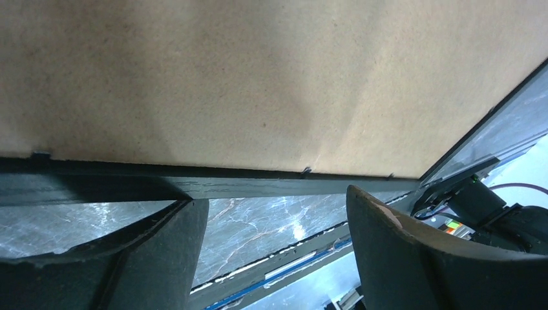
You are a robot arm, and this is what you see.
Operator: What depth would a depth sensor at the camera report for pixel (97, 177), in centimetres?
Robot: approx. 9.9 centimeters
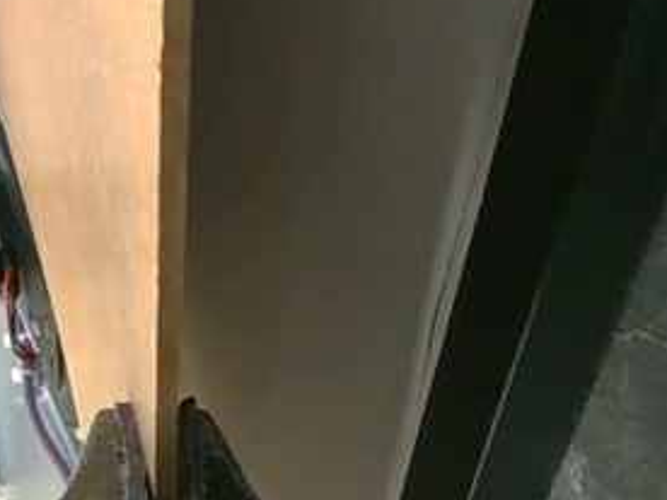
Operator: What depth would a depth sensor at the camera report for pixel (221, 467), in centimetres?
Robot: approx. 11.5 centimeters
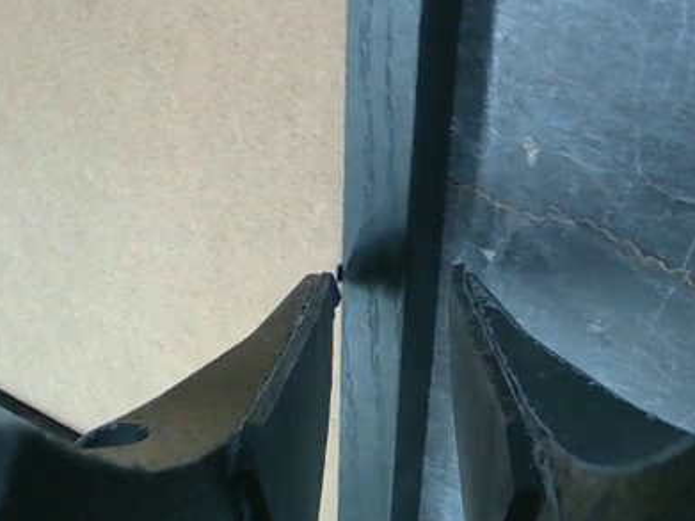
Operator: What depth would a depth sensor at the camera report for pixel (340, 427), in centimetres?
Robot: approx. 18.5 centimeters
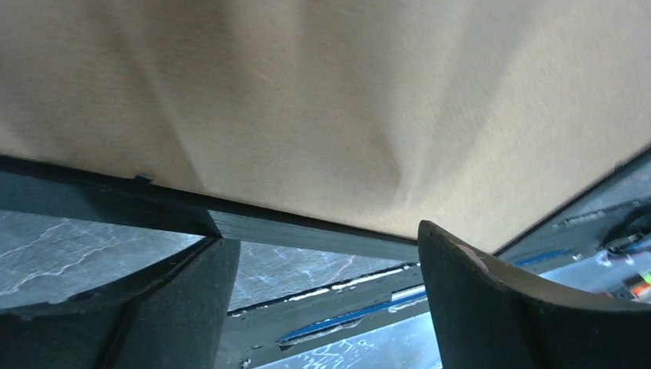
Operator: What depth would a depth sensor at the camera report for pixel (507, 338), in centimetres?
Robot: approx. 7.0 centimeters
